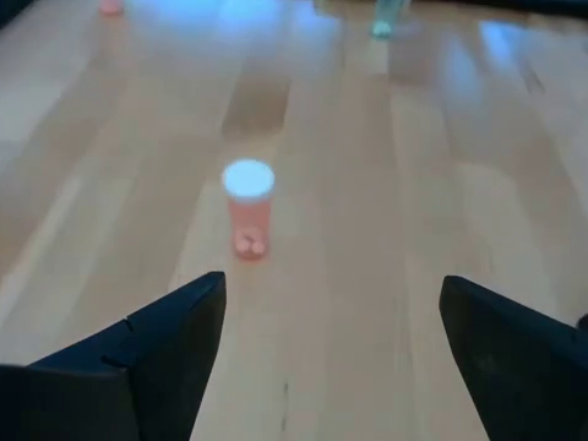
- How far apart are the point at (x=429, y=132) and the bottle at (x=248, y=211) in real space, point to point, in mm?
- About 202 mm
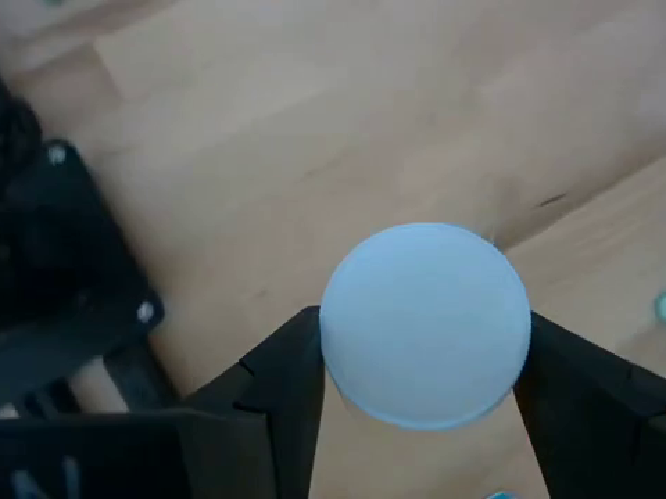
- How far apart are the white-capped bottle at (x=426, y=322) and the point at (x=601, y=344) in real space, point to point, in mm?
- About 227 mm
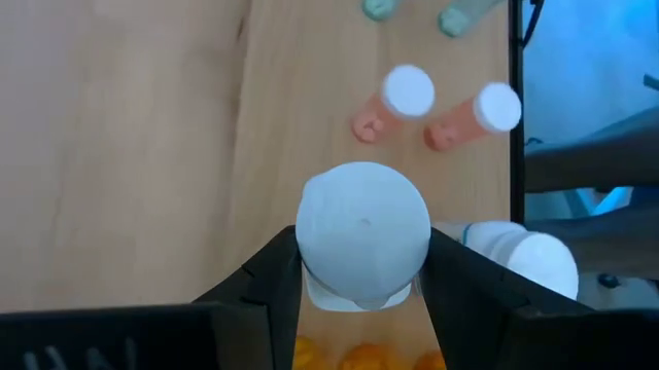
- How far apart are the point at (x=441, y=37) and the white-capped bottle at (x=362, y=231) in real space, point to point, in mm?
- About 211 mm
